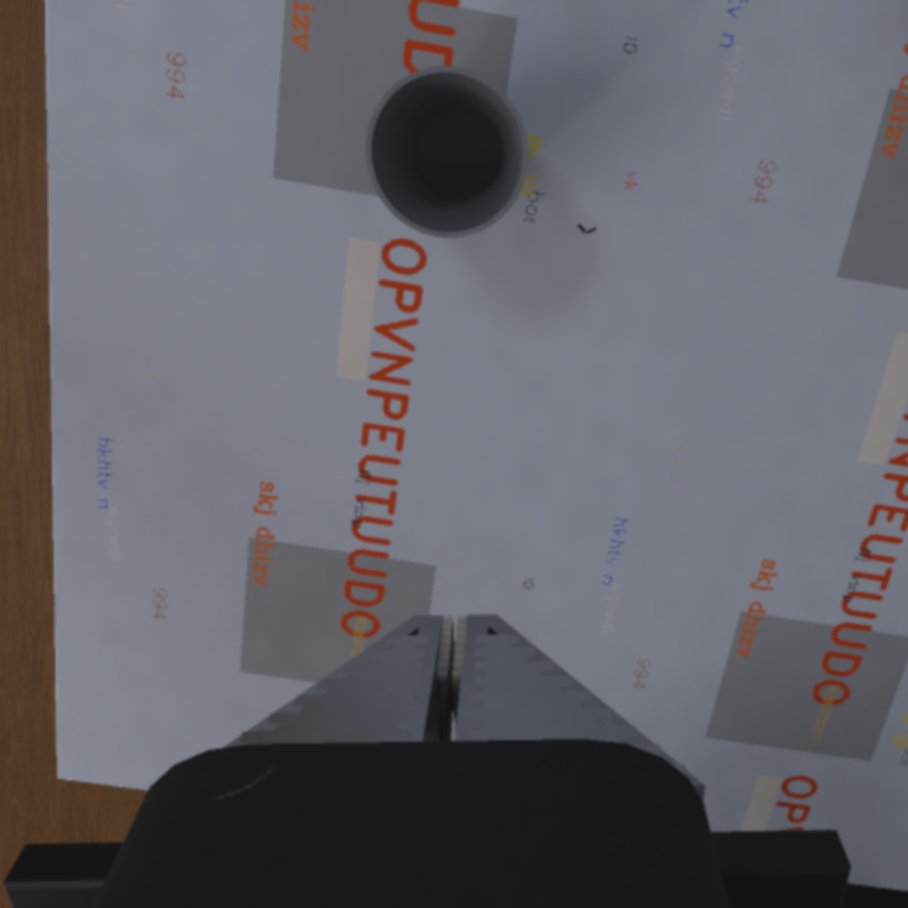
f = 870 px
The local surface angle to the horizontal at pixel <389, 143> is 83 degrees.
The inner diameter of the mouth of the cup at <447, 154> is 5.0 cm.
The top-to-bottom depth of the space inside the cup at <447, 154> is 6.6 cm.
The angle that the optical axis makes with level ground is 70 degrees.
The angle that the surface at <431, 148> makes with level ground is 0 degrees.
